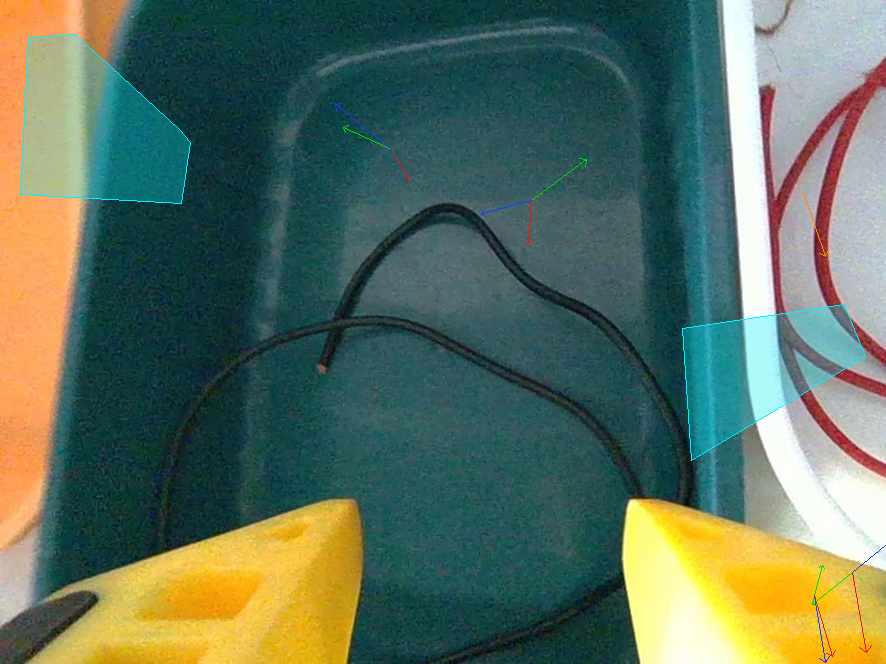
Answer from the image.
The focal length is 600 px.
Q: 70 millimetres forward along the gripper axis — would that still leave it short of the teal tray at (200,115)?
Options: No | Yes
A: Yes
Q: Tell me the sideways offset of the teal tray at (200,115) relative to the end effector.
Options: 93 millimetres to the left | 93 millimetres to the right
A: 93 millimetres to the left
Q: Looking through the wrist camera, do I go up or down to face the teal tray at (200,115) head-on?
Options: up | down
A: up
